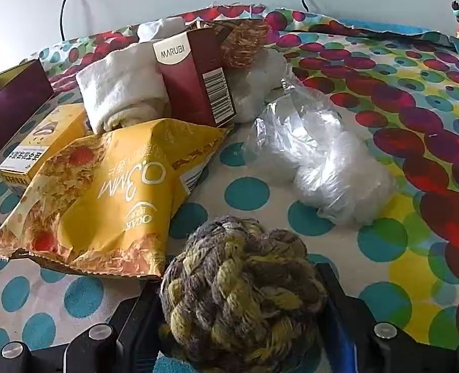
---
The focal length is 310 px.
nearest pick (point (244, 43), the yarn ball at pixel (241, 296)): The yarn ball at pixel (241, 296).
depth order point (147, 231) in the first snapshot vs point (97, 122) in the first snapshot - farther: Point (97, 122) in the first snapshot.
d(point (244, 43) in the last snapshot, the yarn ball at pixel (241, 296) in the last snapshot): 193 mm.
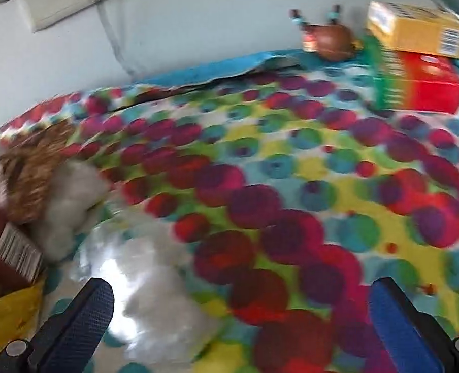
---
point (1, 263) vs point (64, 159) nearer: Point (1, 263).
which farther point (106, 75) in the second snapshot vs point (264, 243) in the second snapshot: Point (106, 75) in the second snapshot.
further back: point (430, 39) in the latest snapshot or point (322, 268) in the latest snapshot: Point (430, 39) in the latest snapshot.
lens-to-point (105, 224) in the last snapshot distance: 197 mm.
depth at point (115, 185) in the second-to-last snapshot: 146 mm.
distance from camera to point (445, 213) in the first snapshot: 133 mm.
